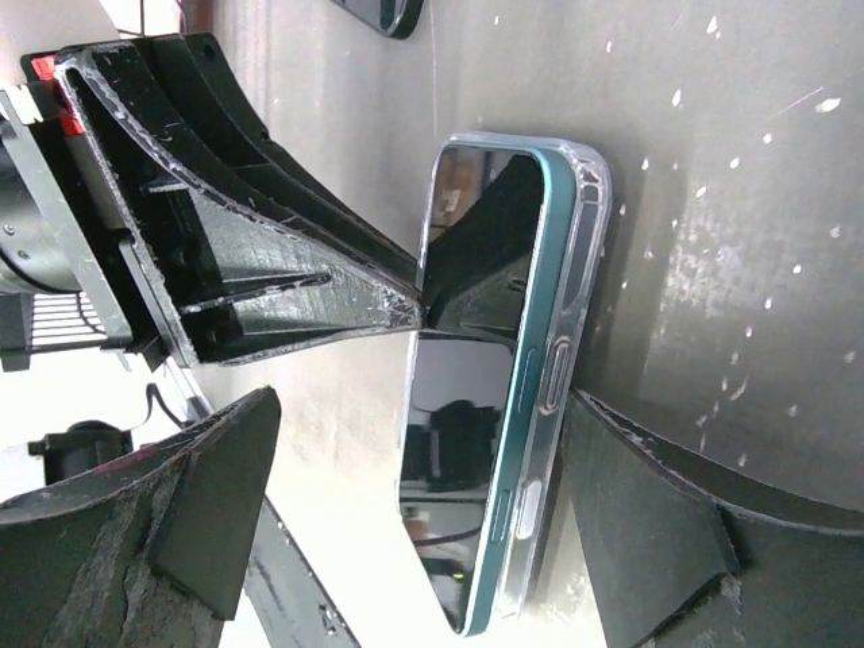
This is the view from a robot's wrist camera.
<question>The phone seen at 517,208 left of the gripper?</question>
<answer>no</answer>
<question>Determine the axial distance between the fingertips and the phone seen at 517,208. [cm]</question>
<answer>3.0 centimetres</answer>
